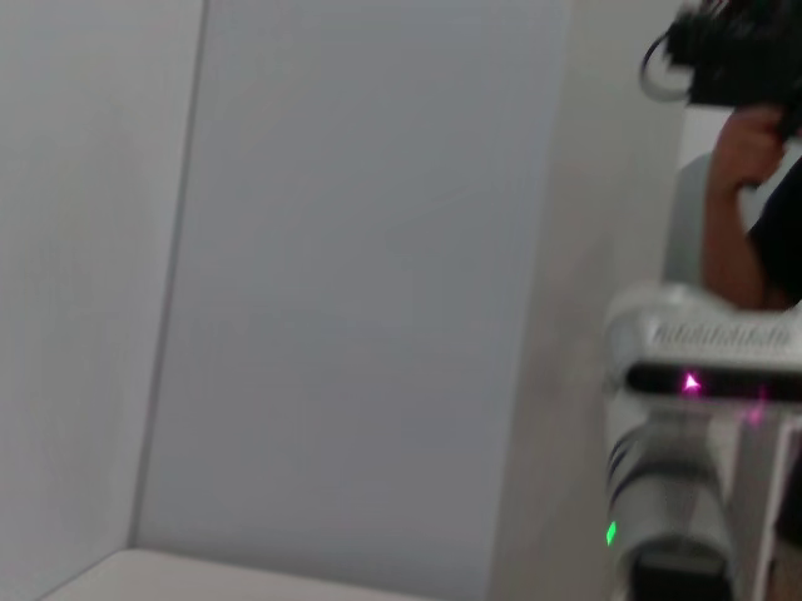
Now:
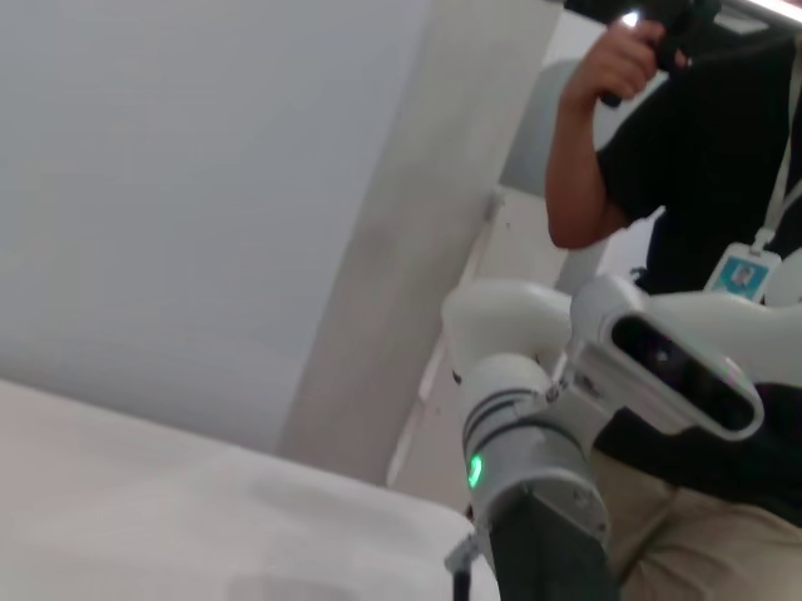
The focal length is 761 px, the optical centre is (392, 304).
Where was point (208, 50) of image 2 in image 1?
[361, 250]
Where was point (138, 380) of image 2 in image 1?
[345, 545]
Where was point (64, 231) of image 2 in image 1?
[268, 421]
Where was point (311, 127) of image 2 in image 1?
[456, 293]
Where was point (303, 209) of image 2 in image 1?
[463, 365]
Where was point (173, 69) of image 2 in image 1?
[336, 271]
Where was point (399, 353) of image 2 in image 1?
[587, 486]
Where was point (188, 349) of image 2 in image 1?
[383, 510]
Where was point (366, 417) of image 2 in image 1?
[567, 559]
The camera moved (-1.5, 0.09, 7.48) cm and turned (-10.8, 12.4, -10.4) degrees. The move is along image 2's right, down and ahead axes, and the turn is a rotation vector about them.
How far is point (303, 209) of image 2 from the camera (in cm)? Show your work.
Match in image 1: (463, 365)
Lens distortion: small
Corrected for the turn = (463, 365) rotated by (10.8, -12.4, 10.4) degrees = (299, 218)
Disparity in y = 218 - 209 = 9 px, too small to triangulate
Depth by eye ≈ 74.1 cm
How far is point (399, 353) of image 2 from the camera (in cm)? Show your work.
Match in image 1: (587, 486)
Lens distortion: small
Corrected for the turn = (587, 486) rotated by (10.8, -12.4, 10.4) degrees = (394, 352)
Disparity in x = 394 - 399 = -5 px, too small to triangulate
Depth by eye ≈ 174.2 cm
